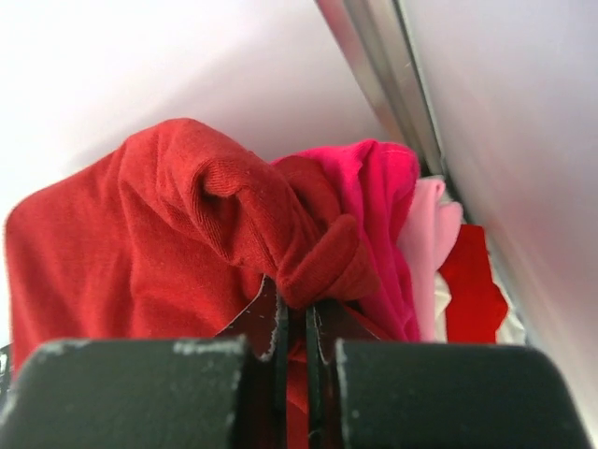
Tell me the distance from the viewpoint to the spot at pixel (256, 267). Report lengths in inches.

Roughly 4.4 in.

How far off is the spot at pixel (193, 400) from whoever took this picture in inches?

Depth: 1.2 in.

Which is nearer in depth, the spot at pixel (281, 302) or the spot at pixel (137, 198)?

Closer: the spot at pixel (281, 302)

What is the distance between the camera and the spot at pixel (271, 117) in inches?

I'd say 9.5 in.

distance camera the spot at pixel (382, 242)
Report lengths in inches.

Close to 5.3 in.

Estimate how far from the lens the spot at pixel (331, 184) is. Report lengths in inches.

Looks like 5.4 in.

